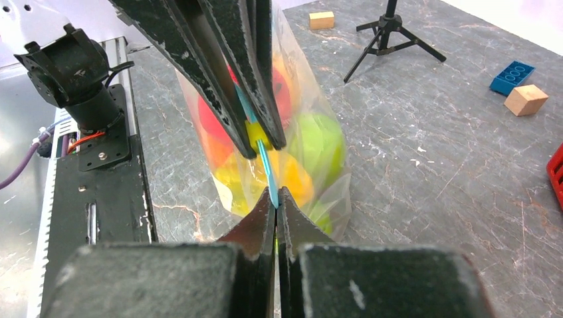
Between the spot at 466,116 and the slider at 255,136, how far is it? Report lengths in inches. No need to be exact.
16

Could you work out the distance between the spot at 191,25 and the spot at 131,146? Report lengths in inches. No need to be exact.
15

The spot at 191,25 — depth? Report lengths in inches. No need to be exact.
4

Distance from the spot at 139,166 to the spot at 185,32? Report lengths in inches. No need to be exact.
14

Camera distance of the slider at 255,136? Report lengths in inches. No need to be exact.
5

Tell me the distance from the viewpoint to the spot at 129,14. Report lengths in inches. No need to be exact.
4

